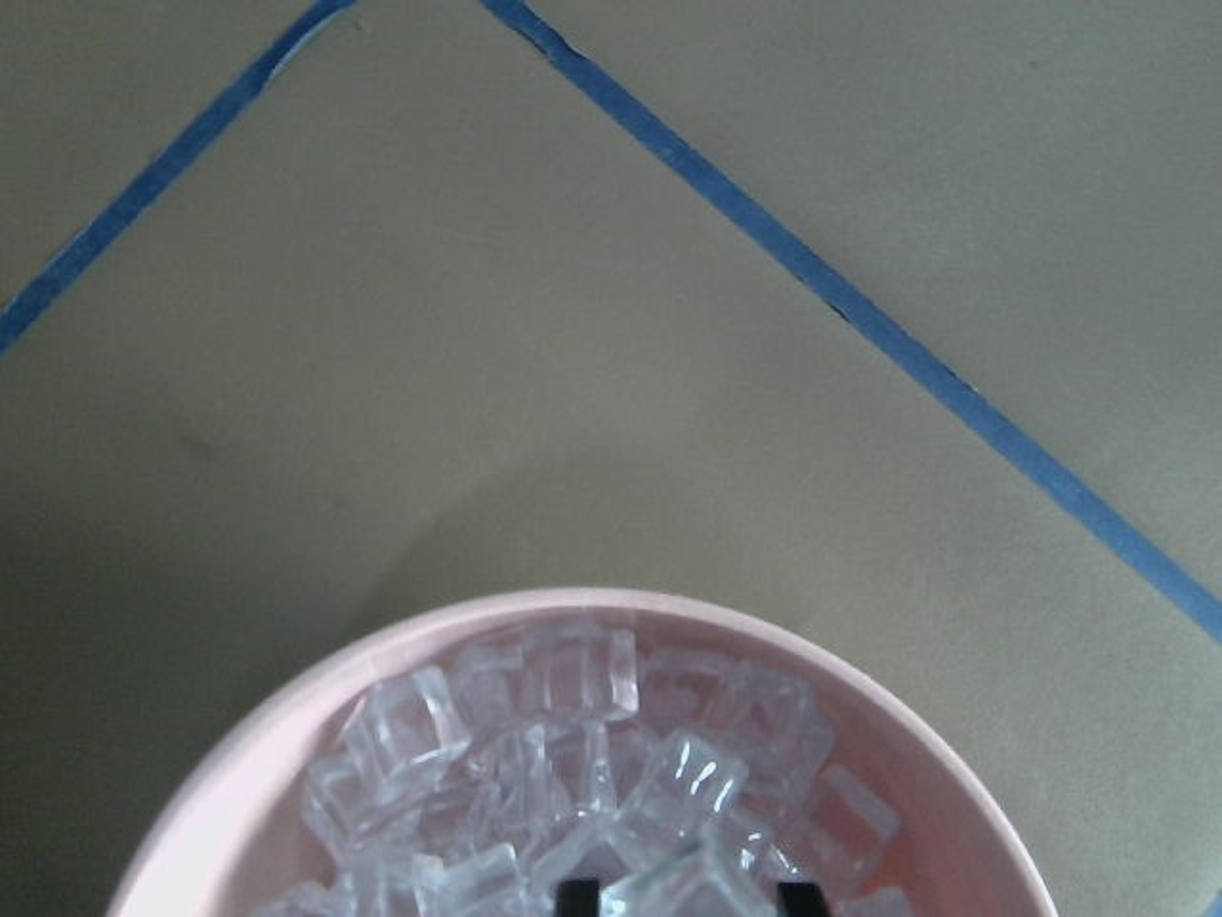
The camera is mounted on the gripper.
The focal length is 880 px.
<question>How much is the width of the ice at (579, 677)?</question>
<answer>~27 mm</answer>
